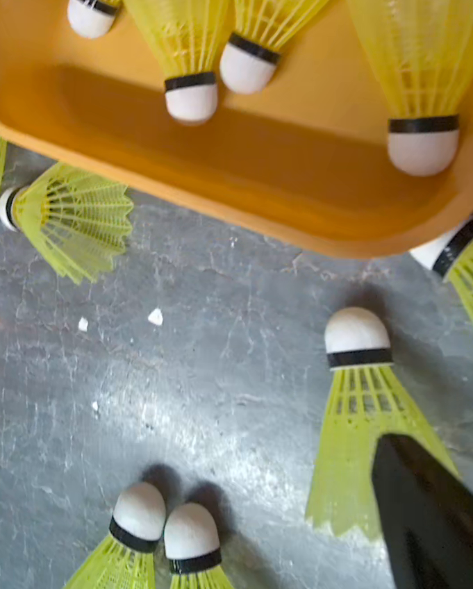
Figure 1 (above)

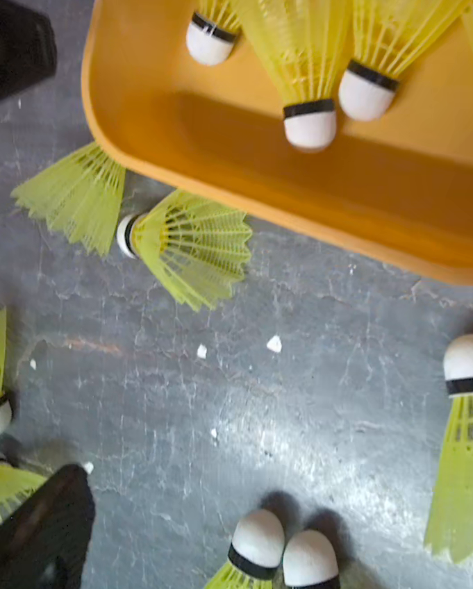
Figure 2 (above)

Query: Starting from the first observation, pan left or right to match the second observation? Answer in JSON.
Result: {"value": "left"}
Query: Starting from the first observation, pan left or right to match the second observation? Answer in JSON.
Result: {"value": "left"}
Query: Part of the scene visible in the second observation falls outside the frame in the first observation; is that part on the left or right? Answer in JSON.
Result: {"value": "left"}
